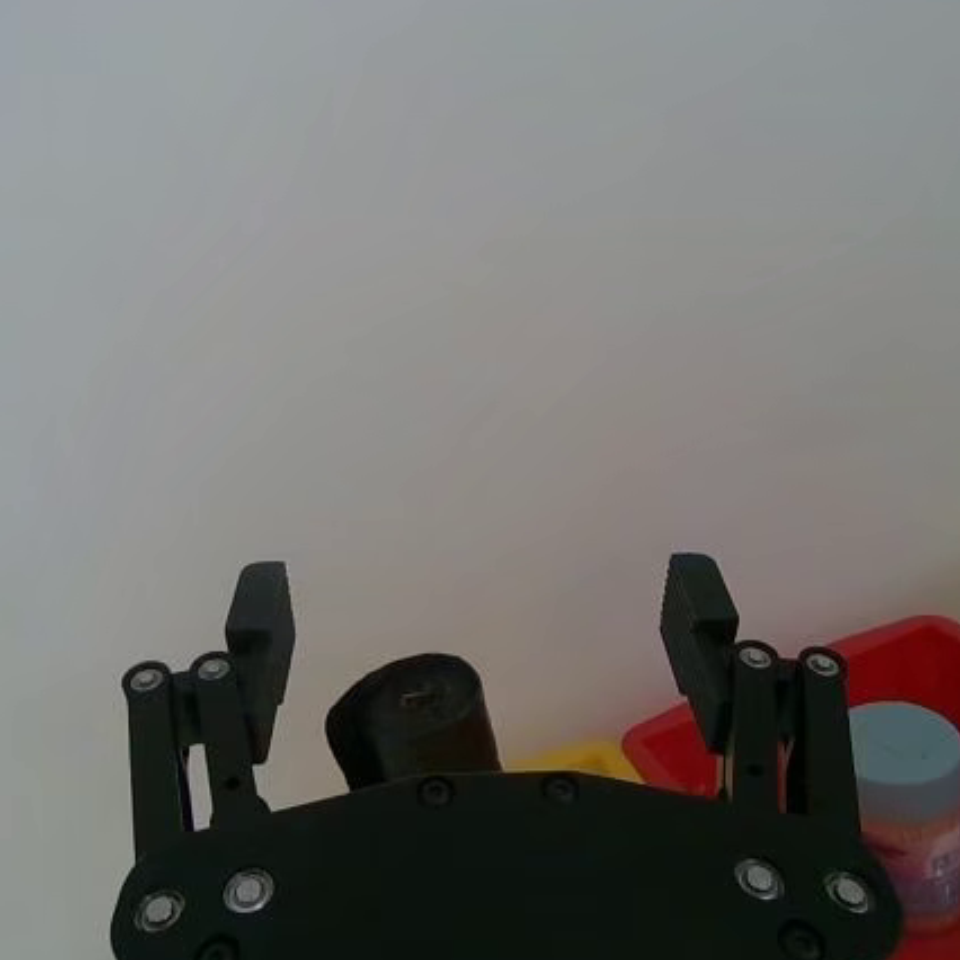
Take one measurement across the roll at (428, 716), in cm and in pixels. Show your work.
Actual span ≈ 5.7 cm
Opposite edges: (325, 731), (486, 708)
Span in pixels = sqrt((486 - 325)^2 + (731 - 708)^2) = 163 px
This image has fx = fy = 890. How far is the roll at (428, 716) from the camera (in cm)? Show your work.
Depth = focal length * actual span / span in pixels = 890 * 5.7 / 163 = 31.1 cm
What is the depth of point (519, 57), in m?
0.349
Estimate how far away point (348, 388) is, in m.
0.372
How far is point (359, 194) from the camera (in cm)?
34.9
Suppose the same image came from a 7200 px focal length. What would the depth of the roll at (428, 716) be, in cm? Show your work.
Depth = focal length * actual span / span in pixels = 7200 * 5.7 / 163 = 251.8 cm
